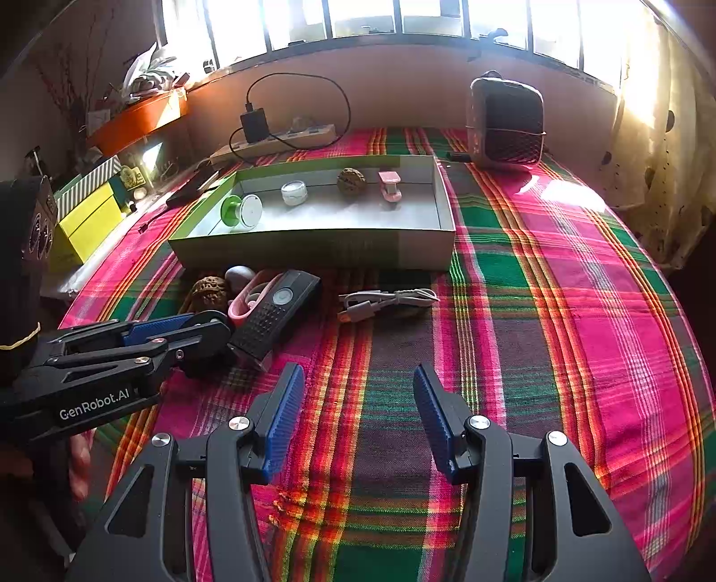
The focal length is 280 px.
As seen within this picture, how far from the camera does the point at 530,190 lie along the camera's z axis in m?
0.275

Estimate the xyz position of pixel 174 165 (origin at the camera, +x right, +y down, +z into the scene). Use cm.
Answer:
(-43.5, -32.3, 49.7)

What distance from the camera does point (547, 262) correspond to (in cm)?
18.8

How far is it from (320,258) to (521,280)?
0.494 feet

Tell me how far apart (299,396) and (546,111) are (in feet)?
2.225

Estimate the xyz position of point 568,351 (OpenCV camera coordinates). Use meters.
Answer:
(0.135, 0.032, 0.135)

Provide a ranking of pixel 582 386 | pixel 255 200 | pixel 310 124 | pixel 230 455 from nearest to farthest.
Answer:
pixel 230 455 → pixel 582 386 → pixel 255 200 → pixel 310 124

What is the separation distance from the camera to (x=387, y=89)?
43.8 centimetres

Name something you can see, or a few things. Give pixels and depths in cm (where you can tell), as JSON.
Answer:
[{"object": "power strip", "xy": [278, 139], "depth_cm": 42.8}, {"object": "small heater", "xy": [506, 121], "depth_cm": 25.4}, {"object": "yellow box", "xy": [85, 215]}, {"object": "white cable", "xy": [385, 302]}]

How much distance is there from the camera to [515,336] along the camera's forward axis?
0.488 feet

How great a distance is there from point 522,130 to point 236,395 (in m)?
0.412

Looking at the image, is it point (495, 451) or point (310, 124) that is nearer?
point (495, 451)

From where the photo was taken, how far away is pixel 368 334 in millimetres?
163

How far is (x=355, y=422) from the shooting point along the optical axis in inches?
5.02

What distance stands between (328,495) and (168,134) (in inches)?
28.15

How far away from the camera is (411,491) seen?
0.101 meters

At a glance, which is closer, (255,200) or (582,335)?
(582,335)

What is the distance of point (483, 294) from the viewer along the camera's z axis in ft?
0.569
